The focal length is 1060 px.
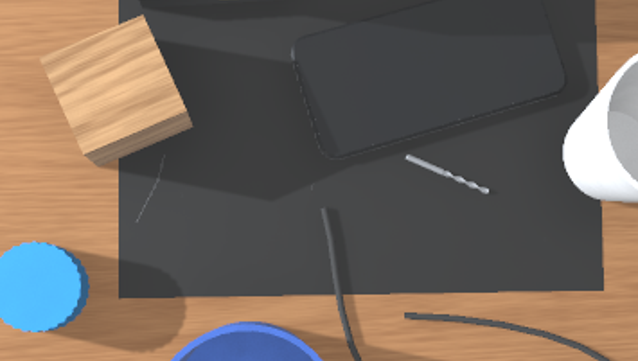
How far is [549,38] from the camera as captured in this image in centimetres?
61.5

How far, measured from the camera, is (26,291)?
22.20 inches

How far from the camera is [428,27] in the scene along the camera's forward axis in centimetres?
61.2

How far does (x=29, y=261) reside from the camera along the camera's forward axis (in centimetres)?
56.6

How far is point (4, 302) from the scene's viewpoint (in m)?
0.563

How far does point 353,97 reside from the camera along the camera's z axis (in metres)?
0.605

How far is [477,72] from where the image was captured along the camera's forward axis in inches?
24.03
